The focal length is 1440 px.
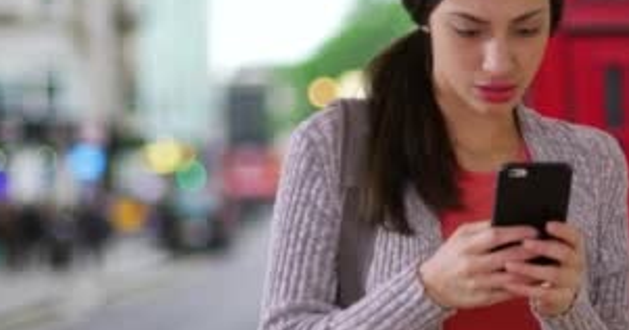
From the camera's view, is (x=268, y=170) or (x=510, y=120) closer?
(x=510, y=120)

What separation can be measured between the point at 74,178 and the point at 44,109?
4.23 metres

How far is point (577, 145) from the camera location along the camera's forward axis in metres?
2.16

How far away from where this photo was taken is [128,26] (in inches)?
2996

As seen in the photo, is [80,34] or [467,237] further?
[80,34]

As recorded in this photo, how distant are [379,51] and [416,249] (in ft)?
1.11

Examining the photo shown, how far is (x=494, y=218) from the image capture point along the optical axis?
1.80m

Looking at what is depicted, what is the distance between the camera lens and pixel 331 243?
1.97 metres

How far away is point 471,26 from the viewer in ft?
6.39

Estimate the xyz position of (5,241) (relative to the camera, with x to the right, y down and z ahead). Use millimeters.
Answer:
(-7697, 1899, 35918)

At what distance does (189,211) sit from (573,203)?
4497 centimetres

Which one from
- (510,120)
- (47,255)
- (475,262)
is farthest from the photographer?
(47,255)

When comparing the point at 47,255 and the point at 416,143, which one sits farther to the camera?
the point at 47,255

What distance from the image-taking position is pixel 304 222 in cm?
196

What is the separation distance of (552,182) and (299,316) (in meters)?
0.39

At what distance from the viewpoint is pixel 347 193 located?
198 cm

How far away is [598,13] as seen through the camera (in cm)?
541

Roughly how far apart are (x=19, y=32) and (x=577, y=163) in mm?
58214

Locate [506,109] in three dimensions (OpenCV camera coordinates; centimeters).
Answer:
(27, -8, 200)

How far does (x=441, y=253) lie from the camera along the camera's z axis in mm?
1821

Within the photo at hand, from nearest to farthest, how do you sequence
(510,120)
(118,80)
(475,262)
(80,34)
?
(475,262)
(510,120)
(80,34)
(118,80)

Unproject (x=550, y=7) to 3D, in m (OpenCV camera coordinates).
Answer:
(0.33, -0.22, 2.01)

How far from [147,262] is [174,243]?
514 cm
